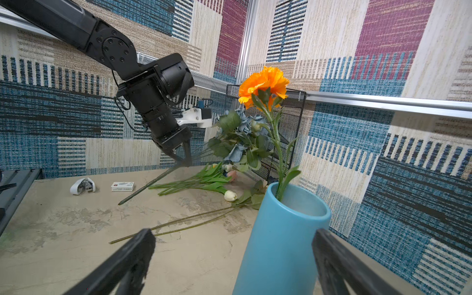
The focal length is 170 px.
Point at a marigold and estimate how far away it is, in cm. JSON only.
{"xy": [271, 78], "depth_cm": 24.6}
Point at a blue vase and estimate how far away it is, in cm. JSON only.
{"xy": [277, 269], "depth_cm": 17.2}
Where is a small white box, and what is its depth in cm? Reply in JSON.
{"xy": [118, 186], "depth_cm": 50.7}
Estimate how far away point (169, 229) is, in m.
0.404
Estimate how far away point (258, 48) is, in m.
0.797
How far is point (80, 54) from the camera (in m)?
0.524
